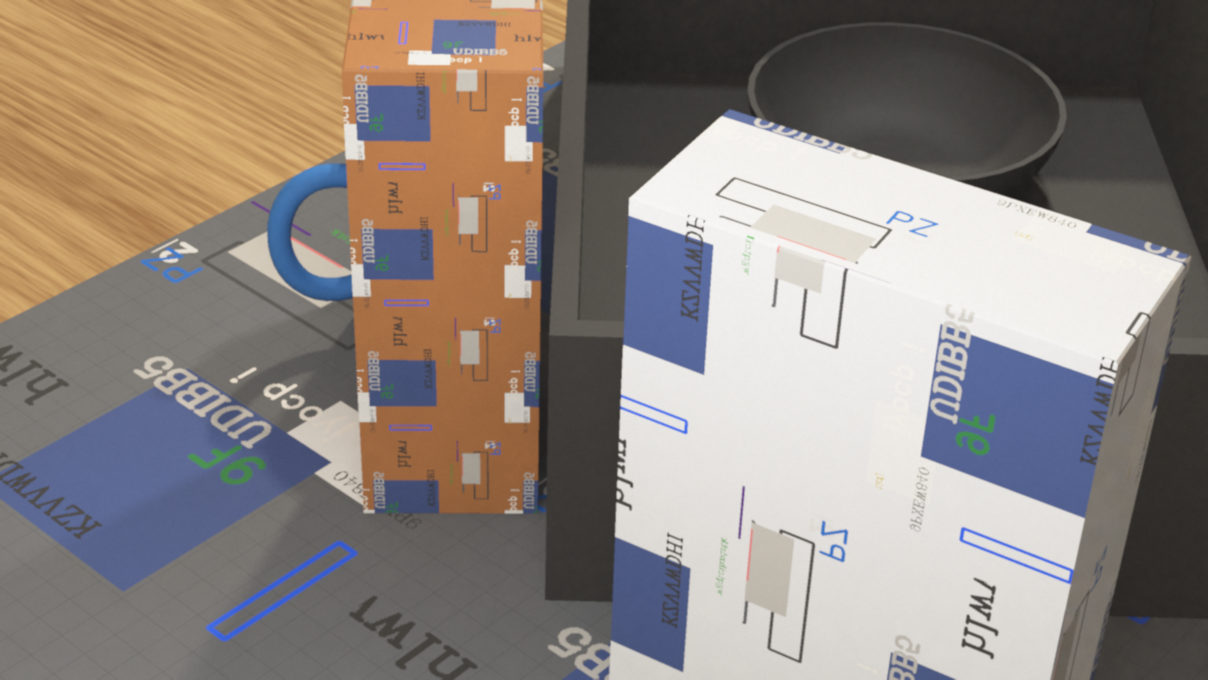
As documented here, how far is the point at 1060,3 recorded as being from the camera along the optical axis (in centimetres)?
106.5

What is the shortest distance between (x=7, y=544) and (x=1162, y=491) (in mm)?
421

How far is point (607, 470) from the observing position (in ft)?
2.428

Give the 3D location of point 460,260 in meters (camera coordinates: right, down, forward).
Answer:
(-0.050, -0.028, 0.744)

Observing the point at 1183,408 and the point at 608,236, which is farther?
the point at 608,236

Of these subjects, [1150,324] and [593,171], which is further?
[593,171]

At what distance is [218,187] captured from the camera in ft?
7.020

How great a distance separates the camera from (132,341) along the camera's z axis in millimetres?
897

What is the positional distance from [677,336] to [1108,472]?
12.7 centimetres

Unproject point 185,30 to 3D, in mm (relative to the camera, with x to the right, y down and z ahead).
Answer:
(-474, -350, 2403)

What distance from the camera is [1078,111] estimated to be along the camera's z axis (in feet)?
3.511

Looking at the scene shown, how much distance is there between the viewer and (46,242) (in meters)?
2.052

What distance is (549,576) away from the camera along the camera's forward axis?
770 millimetres

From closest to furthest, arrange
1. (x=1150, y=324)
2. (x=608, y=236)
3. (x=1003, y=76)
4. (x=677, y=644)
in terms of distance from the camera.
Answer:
1. (x=1150, y=324)
2. (x=677, y=644)
3. (x=608, y=236)
4. (x=1003, y=76)

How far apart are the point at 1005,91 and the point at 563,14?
1.472 metres

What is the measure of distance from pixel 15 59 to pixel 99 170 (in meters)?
0.262

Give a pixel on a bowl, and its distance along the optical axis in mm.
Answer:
(915, 100), 1051 mm

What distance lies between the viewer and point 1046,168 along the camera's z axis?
1025mm
